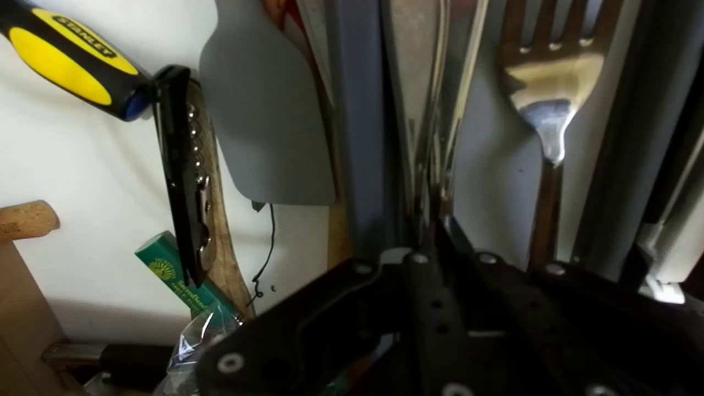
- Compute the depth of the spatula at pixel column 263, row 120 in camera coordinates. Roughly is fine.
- Its depth is about 19 cm.
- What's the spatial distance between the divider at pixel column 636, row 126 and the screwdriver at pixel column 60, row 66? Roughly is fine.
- It's about 24 cm.
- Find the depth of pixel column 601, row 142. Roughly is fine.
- The camera is 17 cm from pixel column 601, row 142.
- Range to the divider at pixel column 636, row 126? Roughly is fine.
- Roughly 16 cm from the viewpoint.
